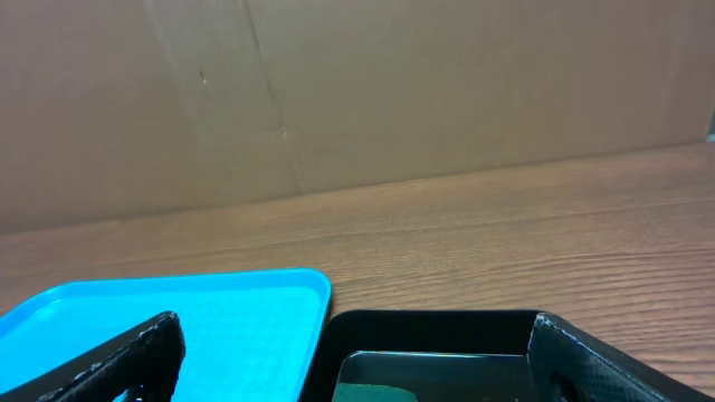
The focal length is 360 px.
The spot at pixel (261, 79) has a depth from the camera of 57.0 cm.
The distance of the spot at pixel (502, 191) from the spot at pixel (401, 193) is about 15.3 cm.
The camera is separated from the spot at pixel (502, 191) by 54.0 cm.
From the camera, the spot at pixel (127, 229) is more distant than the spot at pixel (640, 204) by 22.2 cm.
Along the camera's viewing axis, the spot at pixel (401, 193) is 59.4 cm out.
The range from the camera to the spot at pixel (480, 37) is 52.1 cm.
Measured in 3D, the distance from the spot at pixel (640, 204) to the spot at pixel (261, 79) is 55.0 cm.
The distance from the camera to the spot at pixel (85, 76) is 58.7 cm.
